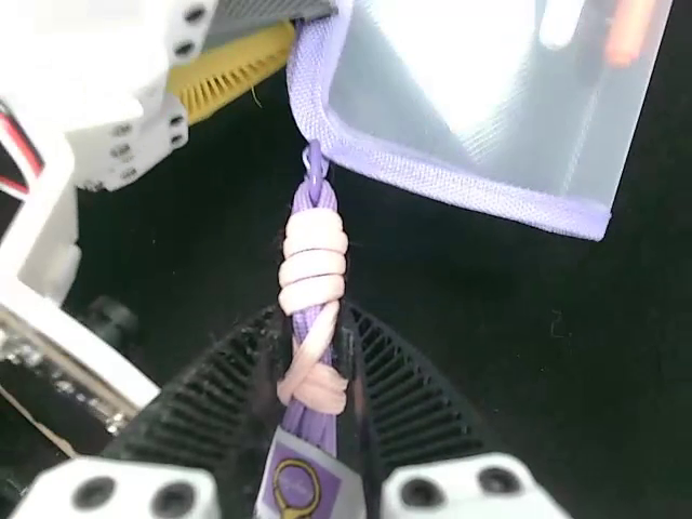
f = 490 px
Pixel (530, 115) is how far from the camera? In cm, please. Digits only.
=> 21.9
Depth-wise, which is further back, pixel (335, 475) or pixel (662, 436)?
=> pixel (662, 436)
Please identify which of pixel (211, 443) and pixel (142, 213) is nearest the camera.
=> pixel (211, 443)
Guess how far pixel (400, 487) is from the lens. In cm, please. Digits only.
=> 7.6
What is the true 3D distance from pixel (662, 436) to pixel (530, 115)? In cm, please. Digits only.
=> 18.9
